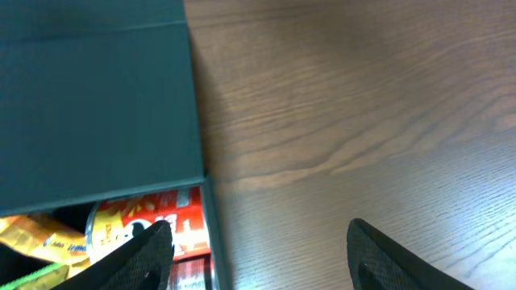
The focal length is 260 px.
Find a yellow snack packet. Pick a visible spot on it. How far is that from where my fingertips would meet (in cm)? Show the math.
Where the fingertips would meet: at (255, 239), depth ≈ 9.5 cm
Yellow snack packet: at (35, 234), depth ≈ 21.7 cm
Forward = object depth - fingertip depth = 21.7 - 9.5 = 12.2 cm
Right of the fingertips ≈ -18.5 cm
Down from the fingertips ≈ 4.2 cm
Straight-line distance = sqrt(forward^2 + right^2 + down^2) = sqrt(12.2^2 + (-18.5)^2 + 4.2^2) = 22.6 cm
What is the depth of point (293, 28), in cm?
30.0
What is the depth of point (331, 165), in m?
0.311
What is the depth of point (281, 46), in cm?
29.9
